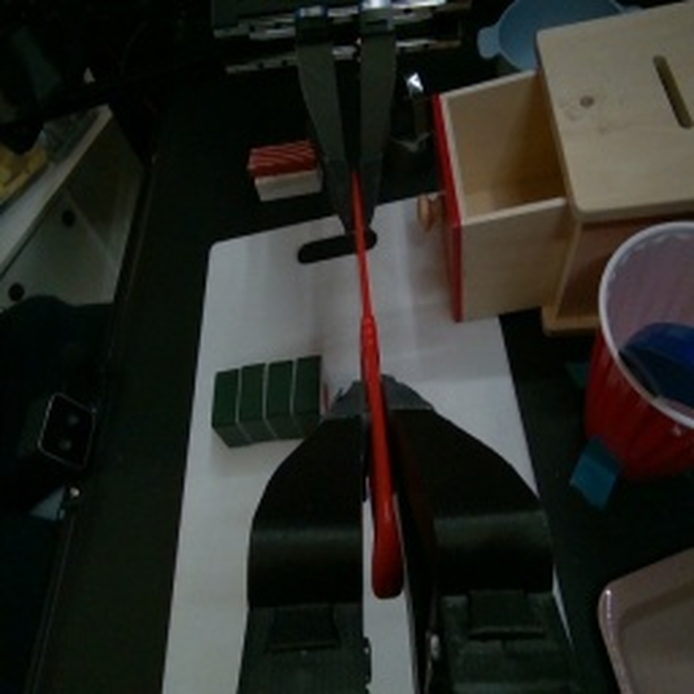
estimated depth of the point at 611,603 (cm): 26
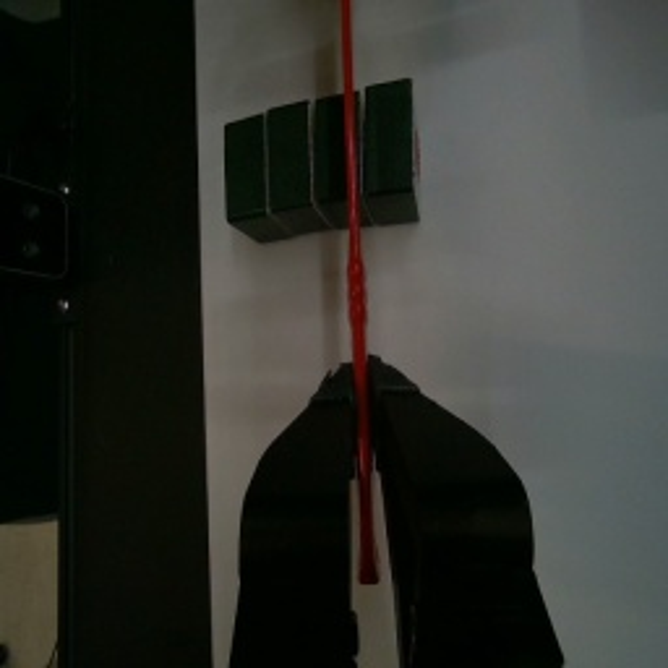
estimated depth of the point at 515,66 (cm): 20
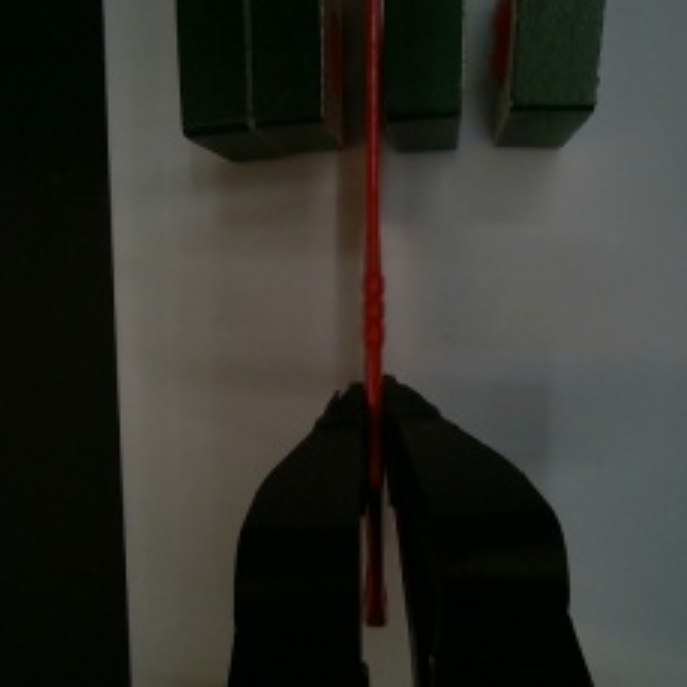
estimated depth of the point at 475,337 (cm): 17
